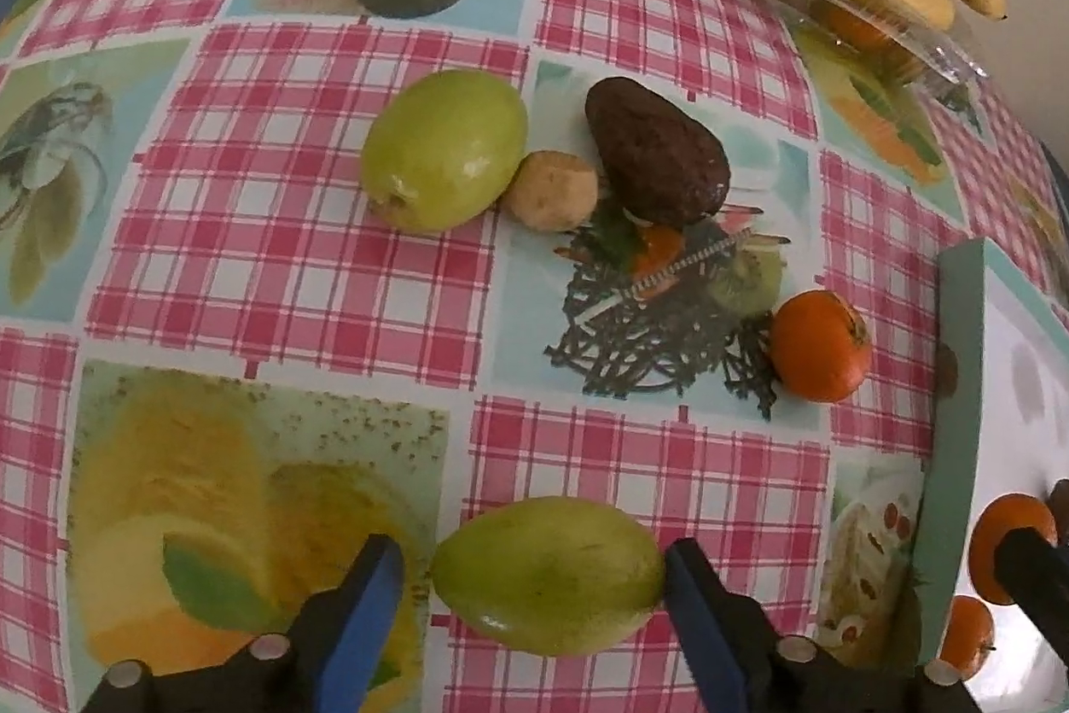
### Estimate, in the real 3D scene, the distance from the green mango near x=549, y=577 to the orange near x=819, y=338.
In the real scene, the green mango near x=549, y=577 and the orange near x=819, y=338 are separated by 10.6 centimetres, point to point.

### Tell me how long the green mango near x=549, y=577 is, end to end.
The estimate for the length of the green mango near x=549, y=577 is 5.4 centimetres.

